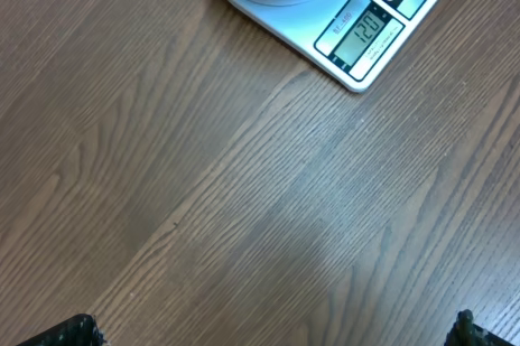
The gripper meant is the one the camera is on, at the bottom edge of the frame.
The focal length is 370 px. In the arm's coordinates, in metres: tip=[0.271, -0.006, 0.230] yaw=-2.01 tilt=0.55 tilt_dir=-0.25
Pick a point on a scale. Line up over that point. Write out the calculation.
Scale: pixel (349, 34)
Where the gripper would land: (303, 262)
Offset right in the picture: about 0.042 m
Offset up in the picture: about 0.207 m
Picture right, in the arm's axes = (cos(yaw), sin(yaw)) = (cos(-2.01), sin(-2.01)) = (-0.425, -0.905)
Picture up, in the arm's axes = (-sin(yaw), cos(yaw)) = (0.905, -0.425)
Move = offset right * picture right + offset up * picture up = 0.042 * (-0.425, -0.905) + 0.207 * (0.905, -0.425) = (0.169, -0.126) m
Target = tip + move = (0.271, -0.006) + (0.169, -0.126) = (0.440, -0.132) m
Distance to move = sqrt(0.169^2 + (-0.126)^2) = 0.211 m
Lined up to begin with (within 0.02 m)? 0.211 >= 0.02, so no
